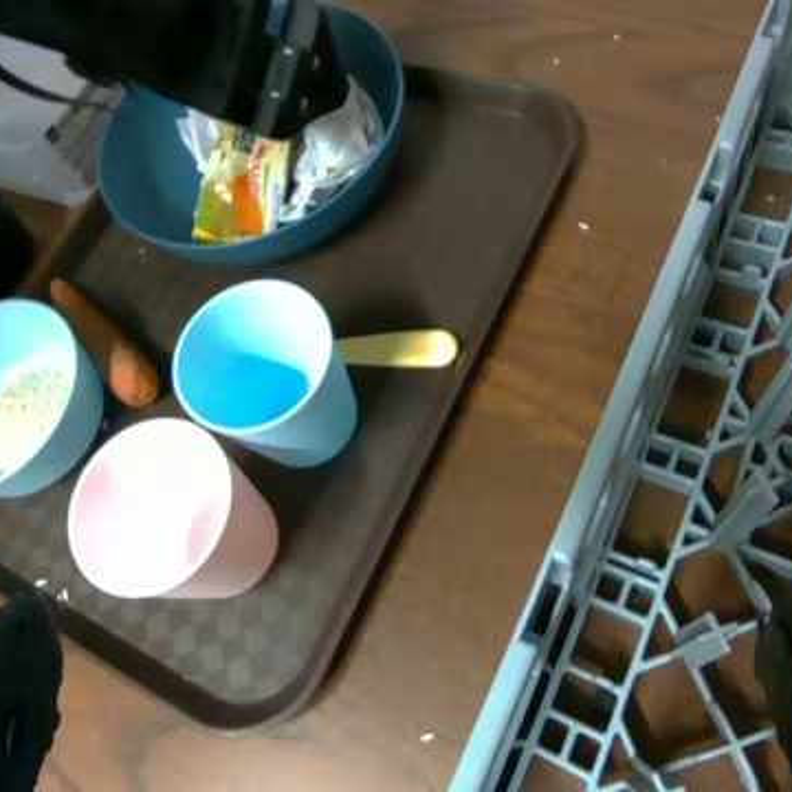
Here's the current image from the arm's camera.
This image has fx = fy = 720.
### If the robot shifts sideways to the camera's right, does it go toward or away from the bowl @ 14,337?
Away from

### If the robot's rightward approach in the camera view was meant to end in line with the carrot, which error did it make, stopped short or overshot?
Overshot

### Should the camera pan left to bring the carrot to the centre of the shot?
Yes

